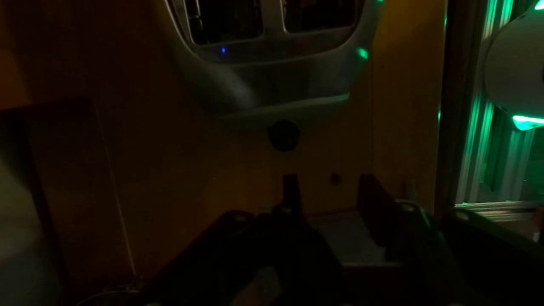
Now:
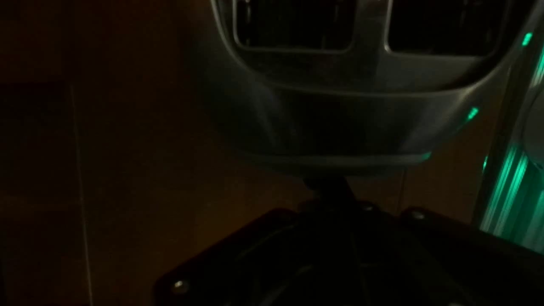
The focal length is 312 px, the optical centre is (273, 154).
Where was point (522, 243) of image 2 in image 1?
[504, 180]
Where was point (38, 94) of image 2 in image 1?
[71, 112]
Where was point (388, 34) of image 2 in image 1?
[284, 22]
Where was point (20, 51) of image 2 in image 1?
[55, 79]
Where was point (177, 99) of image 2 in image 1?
[176, 98]
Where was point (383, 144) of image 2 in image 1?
[299, 93]
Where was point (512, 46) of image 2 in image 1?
[361, 15]
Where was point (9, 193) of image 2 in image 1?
[61, 193]
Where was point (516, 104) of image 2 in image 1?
[473, 56]
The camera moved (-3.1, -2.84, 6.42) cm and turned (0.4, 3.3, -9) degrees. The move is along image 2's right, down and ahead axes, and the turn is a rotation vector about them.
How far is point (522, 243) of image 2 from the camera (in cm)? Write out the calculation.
In image 1: (504, 180)
Lens distortion: small
With the camera's turn undone = (504, 180) rotated by (-0.4, -3.3, 9) degrees = (471, 214)
Disparity in x = 471 - 522 = -51 px
Pixels from centre = 471 - 273 = 198 px
Depth = (focal length * move right - pixels from centre * move ahead) / disparity = (312 * (-3.1) - 198 * 6.42) / (-51) = (-967.2 - 1271.16) / (-51) = -2238.36 / (-51) = 43.9 cm
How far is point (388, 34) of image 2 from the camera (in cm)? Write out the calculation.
In image 1: (284, 22)
Lens distortion: small
With the camera's turn undone = (284, 22) rotated by (-0.4, -3.3, 9) degrees = (286, 27)
Disparity in x = 286 - 388 = -102 px
Pixels from centre = 286 - 273 = 13 px
Depth = (focal length * move right - pixels from centre * move ahead) / disparity = (312 * (-3.1) - 13 * 6.42) / (-102) = (-967.2 - 83.46) / (-102) = -1050.66 / (-102) = 10.3 cm
